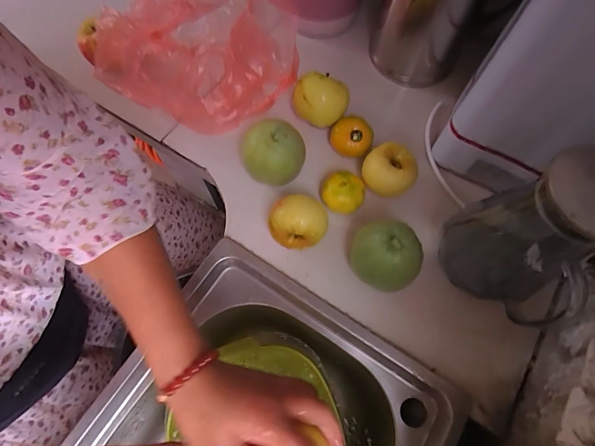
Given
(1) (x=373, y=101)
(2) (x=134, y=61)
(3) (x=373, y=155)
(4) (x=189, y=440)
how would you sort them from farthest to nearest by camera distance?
1. (1) (x=373, y=101)
2. (2) (x=134, y=61)
3. (3) (x=373, y=155)
4. (4) (x=189, y=440)

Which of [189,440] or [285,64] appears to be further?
[285,64]

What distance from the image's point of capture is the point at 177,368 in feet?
0.879

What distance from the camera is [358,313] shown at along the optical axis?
43.6 cm

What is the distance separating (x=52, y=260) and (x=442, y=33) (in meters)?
0.621

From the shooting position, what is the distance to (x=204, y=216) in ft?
2.340

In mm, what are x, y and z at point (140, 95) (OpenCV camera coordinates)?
(-222, -181, 478)

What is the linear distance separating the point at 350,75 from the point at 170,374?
52.6 centimetres

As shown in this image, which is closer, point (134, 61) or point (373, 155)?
point (373, 155)

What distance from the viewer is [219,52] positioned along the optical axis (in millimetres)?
560

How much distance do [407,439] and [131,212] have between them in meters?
0.389

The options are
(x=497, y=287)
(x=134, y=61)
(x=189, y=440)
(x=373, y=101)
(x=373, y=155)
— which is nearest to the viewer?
(x=189, y=440)

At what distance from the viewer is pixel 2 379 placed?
363mm

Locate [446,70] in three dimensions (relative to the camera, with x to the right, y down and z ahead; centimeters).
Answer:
(24.4, -25.0, 55.1)

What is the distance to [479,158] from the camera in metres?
0.449

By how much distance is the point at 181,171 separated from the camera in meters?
0.860

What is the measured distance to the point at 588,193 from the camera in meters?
0.269

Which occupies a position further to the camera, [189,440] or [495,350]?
[495,350]

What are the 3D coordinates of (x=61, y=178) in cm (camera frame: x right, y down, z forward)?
(-18.2, -3.5, 26.0)

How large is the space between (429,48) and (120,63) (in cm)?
48.3

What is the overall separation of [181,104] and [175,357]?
354 mm

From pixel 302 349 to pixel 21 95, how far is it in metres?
0.422

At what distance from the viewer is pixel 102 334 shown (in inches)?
23.73
